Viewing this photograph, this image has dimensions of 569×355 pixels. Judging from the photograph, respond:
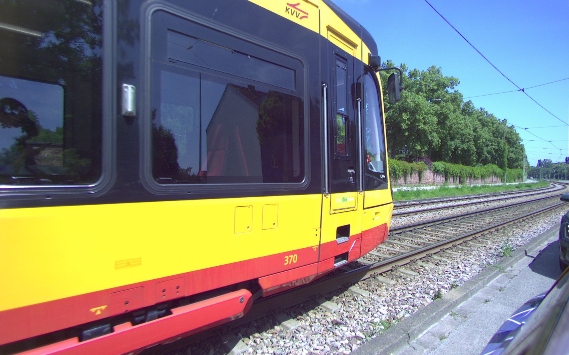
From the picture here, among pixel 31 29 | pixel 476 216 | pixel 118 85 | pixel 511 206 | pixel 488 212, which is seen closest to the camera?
pixel 31 29

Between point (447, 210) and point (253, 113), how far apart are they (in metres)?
12.5

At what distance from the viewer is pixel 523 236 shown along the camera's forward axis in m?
7.28

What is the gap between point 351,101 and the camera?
11.7ft

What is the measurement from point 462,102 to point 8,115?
63.4 meters

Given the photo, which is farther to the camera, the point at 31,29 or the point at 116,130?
the point at 116,130

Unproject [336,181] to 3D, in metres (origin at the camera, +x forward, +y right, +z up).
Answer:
(3.28, 0.62, -0.08)

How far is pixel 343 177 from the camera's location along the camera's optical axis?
11.0 ft

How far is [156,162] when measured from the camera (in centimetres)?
353

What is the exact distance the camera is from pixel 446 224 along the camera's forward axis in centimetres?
929

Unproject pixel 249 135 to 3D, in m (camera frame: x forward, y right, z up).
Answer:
(3.52, -0.37, 0.45)

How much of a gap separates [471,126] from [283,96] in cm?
5953

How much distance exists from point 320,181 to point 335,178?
364 mm

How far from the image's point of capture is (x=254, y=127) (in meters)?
3.47

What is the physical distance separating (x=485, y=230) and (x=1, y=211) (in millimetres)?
9621

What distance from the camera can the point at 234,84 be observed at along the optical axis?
2.39 metres

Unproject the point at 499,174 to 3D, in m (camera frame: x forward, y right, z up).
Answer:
(57.84, 43.01, -0.06)

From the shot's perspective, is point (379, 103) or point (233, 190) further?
point (379, 103)

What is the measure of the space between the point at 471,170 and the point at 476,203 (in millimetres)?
33264

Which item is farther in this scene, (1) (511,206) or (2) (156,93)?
(1) (511,206)

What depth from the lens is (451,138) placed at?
52438mm

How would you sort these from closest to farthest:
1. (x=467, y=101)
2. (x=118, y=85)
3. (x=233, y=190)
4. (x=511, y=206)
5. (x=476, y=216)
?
(x=233, y=190), (x=118, y=85), (x=476, y=216), (x=511, y=206), (x=467, y=101)

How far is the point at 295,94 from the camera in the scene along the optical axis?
2.86m
